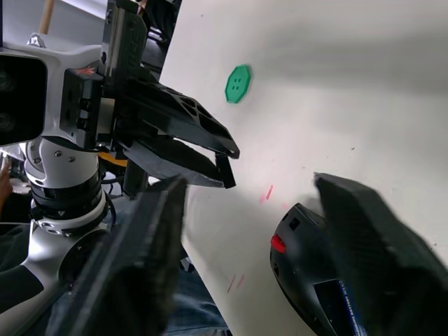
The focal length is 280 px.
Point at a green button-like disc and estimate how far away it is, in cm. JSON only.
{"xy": [237, 84], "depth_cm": 32.4}
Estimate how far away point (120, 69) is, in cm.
14.2
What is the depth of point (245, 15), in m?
0.355
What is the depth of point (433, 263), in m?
0.060
